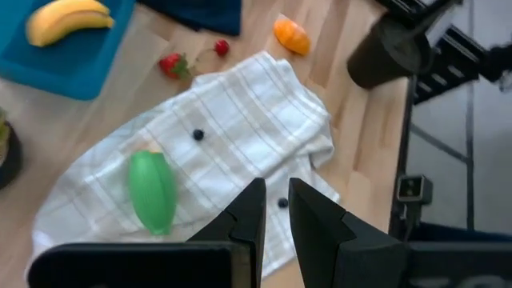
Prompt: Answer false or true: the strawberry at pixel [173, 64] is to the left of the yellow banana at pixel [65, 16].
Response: false

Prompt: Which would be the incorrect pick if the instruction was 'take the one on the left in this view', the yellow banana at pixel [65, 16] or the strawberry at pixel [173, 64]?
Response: the strawberry

